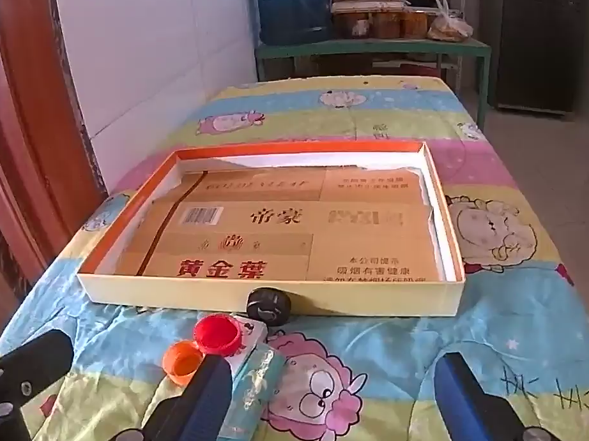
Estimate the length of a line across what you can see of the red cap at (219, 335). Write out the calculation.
Real size ≈ 3.1 cm
Endpoints: (193, 335), (241, 335)
Size in the image = 241 − 193 = 48 px
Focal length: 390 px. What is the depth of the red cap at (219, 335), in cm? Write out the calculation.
Depth = focal length × real size ÷ size in the image = 390 × 3.1 ÷ 48 = 25.2 cm
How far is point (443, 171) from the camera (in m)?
0.43
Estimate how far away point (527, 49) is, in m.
1.86
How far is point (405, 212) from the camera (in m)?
0.36
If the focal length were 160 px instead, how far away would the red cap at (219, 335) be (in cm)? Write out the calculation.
Depth = focal length × real size ÷ size in the image = 160 × 3.1 ÷ 48 = 10.3 cm
